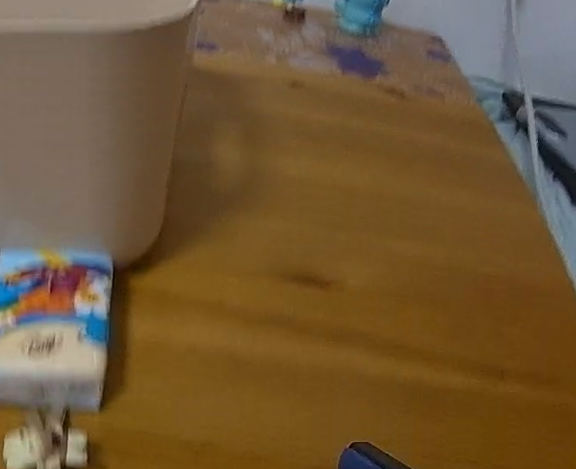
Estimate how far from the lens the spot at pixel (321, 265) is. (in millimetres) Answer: 326 millimetres
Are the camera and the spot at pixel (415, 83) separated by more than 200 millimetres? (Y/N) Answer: Y
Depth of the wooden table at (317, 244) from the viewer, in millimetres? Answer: 340 millimetres
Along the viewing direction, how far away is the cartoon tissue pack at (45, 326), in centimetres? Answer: 22.5 centimetres
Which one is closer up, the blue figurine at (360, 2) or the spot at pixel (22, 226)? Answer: The spot at pixel (22, 226)
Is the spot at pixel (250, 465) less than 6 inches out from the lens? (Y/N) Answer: N
